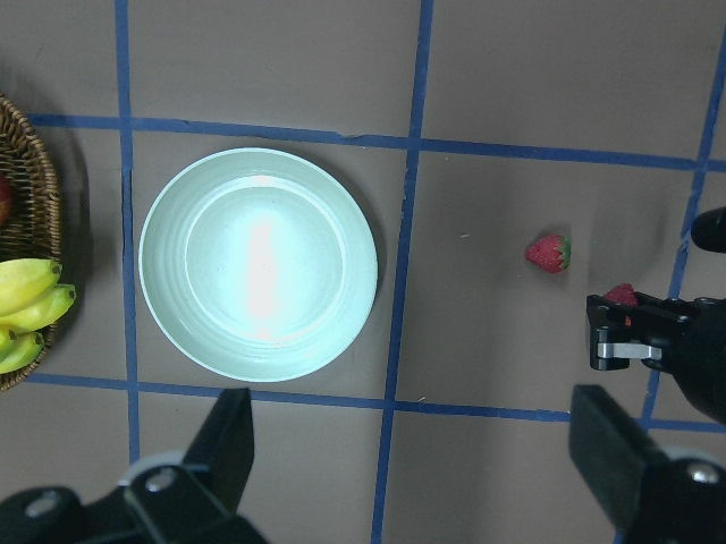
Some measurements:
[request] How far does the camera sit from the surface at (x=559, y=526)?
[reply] approximately 52.5 centimeters
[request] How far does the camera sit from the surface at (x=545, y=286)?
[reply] approximately 46.7 centimeters
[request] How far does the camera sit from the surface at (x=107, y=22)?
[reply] approximately 41.9 centimeters
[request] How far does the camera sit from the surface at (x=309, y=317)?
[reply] approximately 46.7 centimeters
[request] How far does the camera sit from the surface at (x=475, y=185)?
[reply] approximately 44.7 centimeters
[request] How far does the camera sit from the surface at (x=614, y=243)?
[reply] approximately 45.7 centimeters
